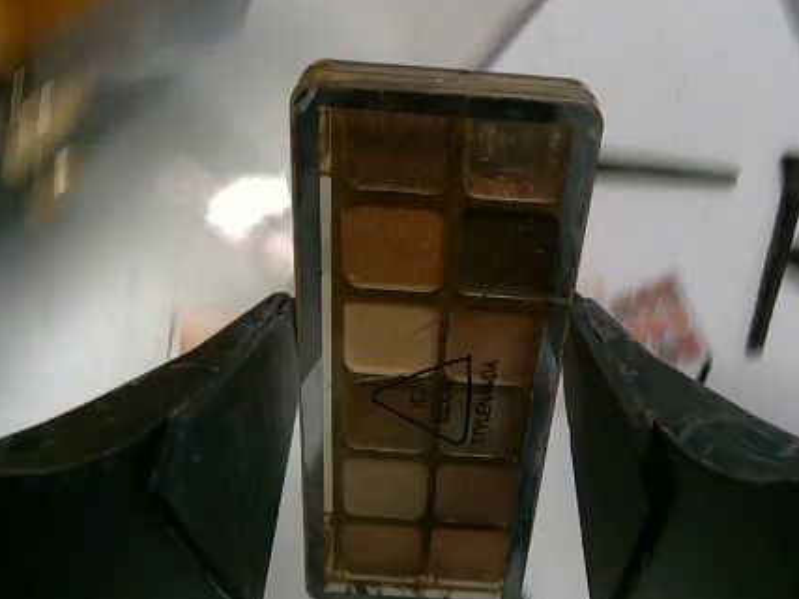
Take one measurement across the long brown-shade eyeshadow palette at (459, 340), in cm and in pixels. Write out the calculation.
Real size ≈ 4.9 cm
Opposite edges: (295, 329), (562, 348)
Size in the image = √((562 − 295)² + (348 − 329)²) = 268 px
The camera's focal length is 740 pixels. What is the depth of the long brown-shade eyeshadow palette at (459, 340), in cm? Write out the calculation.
Depth = focal length × real size ÷ size in the image = 740 × 4.9 ÷ 268 = 13.5 cm
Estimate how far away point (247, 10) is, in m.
0.481
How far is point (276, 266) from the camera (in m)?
0.444
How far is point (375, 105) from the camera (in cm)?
11.5
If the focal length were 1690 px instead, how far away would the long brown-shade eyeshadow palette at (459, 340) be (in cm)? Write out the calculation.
Depth = focal length × real size ÷ size in the image = 1690 × 4.9 ÷ 268 = 30.9 cm
